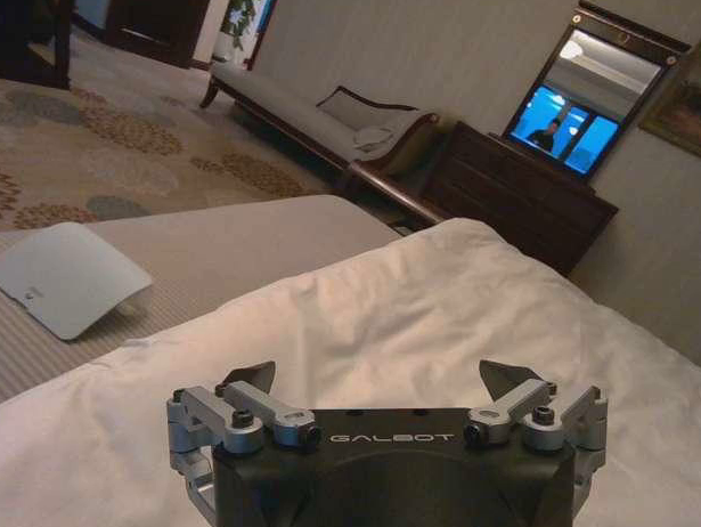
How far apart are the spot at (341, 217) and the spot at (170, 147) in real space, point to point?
147.0 centimeters

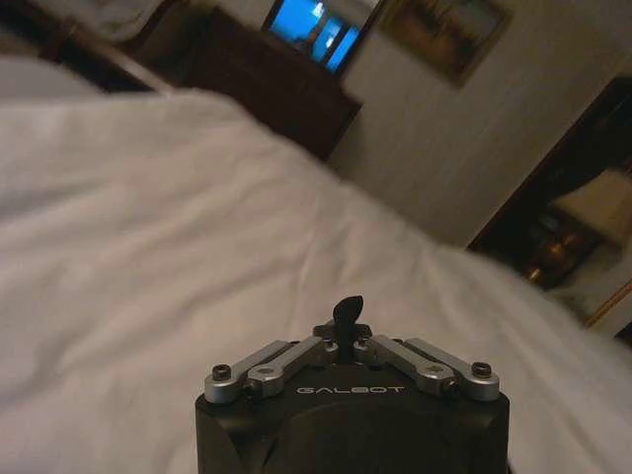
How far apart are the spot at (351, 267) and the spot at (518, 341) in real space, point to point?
54.5 centimeters

